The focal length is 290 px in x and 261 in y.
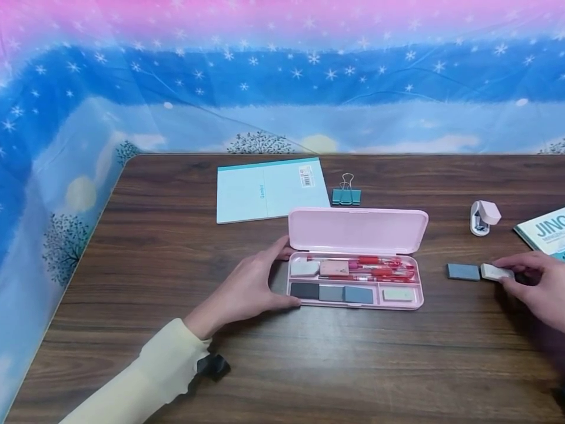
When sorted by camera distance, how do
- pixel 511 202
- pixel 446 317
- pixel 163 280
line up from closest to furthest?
pixel 446 317 → pixel 163 280 → pixel 511 202

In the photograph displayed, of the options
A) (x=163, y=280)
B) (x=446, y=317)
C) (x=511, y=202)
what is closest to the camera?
(x=446, y=317)

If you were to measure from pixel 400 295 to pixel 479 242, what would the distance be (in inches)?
7.32

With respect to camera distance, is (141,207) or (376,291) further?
(141,207)

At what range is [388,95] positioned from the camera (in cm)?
51.1

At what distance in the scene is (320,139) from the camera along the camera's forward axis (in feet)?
1.961

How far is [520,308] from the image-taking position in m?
0.432

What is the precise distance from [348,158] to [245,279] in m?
0.370

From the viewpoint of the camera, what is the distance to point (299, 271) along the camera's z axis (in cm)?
46.8

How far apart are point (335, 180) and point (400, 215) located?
18.8 centimetres

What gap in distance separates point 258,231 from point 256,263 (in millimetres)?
136

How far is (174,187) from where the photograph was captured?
58.6 centimetres

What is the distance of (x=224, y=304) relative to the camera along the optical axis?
363 millimetres

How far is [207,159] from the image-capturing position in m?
0.630

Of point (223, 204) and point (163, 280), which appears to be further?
point (223, 204)

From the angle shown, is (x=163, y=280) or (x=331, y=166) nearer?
(x=163, y=280)

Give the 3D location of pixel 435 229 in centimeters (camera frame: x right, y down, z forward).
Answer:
(27.0, 3.4, 51.3)

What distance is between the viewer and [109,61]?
0.493 m

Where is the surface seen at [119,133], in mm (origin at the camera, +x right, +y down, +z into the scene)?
(-361, -192, 663)

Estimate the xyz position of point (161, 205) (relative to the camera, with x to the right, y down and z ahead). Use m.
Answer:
(-0.230, -0.013, 0.563)

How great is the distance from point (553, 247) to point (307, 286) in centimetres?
40.5

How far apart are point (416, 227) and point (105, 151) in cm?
63.0

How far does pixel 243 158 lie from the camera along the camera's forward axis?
0.629 metres
